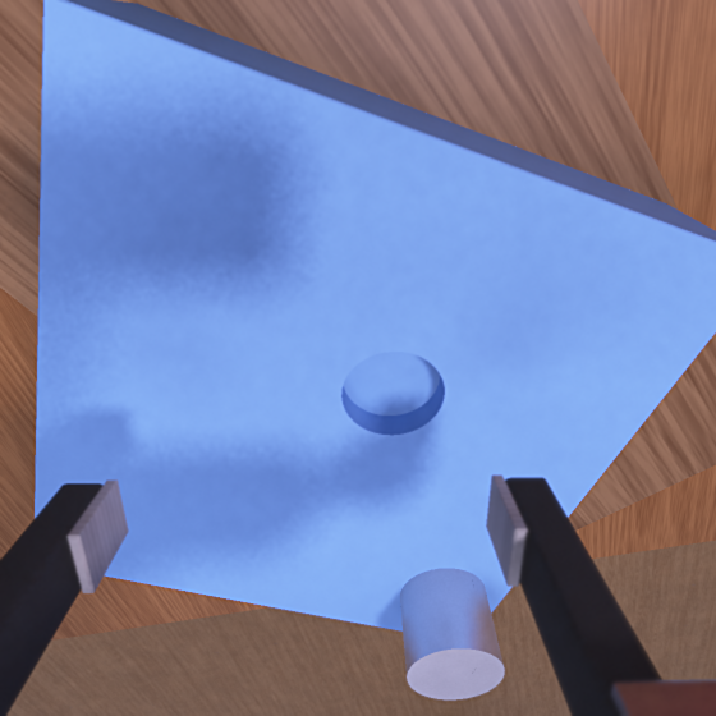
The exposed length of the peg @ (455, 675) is 3.3 cm.
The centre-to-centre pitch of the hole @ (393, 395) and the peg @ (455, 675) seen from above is 10.9 cm.
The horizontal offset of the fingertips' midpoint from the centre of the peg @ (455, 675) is 12.7 cm.
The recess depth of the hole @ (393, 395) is 1.0 cm.
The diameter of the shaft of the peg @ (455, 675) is 3.7 cm.
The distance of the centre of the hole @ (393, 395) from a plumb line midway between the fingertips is 2.6 cm.
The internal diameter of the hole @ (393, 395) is 3.3 cm.
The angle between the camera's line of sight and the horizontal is 58°.
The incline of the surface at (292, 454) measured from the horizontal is 0°.
